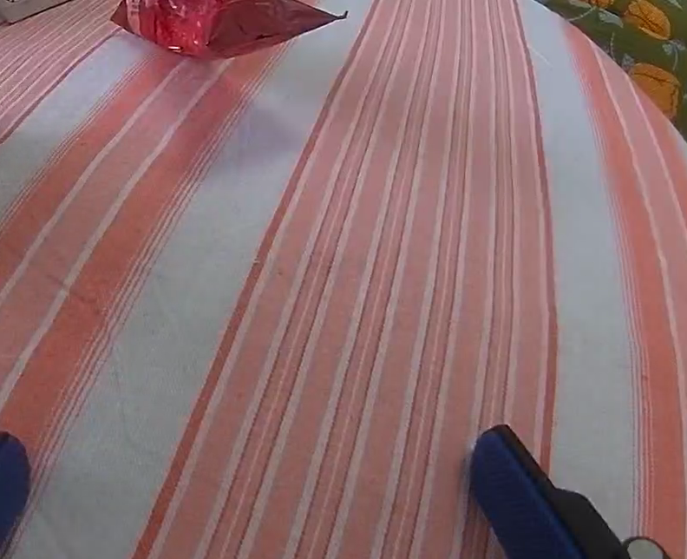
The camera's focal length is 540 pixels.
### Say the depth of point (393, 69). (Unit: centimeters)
21.6

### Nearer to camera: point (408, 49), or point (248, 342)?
point (248, 342)

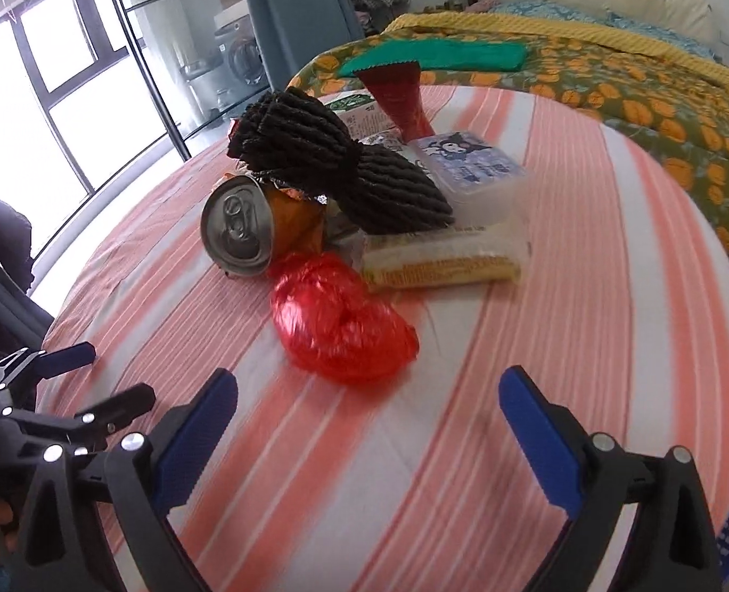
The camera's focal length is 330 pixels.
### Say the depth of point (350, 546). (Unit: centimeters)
10.0

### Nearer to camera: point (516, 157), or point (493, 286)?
point (493, 286)

